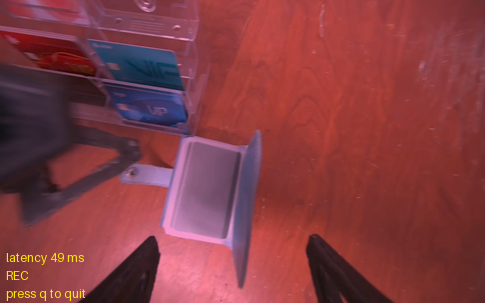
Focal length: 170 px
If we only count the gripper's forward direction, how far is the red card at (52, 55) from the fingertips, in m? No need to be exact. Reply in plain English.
The fingertips would draw even with the red card at (52, 55) after a forward move of 0.14 m.
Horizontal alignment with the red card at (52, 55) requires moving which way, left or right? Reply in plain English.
Measured against the claw, the red card at (52, 55) lies left.
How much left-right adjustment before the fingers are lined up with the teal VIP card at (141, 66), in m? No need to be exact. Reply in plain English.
The side offset from the fingertips to the teal VIP card at (141, 66) works out to 0.09 m left.
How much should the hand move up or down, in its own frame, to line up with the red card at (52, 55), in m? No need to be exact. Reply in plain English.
From the hand camera's perspective, the red card at (52, 55) is offset from the gripper centerline by 0.09 m up.
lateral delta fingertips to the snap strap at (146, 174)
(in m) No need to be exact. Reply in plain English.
The arm's lateral step to align the jaws with the snap strap at (146, 174) is 0.10 m left.
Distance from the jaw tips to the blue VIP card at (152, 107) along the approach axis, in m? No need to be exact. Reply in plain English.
The remaining forward travel before the fingers are even with the blue VIP card at (152, 107) is 0.13 m.
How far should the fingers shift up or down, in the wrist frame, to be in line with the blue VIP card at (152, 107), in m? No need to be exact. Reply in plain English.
The vertical component of the blue VIP card at (152, 107)'s offset from the gripper axis, in the wrist image, is 0.04 m up.
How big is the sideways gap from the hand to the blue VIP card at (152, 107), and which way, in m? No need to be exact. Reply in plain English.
The sideways correction needed to align the end effector with the blue VIP card at (152, 107) is 0.09 m left.
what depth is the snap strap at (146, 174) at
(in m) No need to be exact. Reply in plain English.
From the lens, the snap strap at (146, 174) is about 0.20 m away.
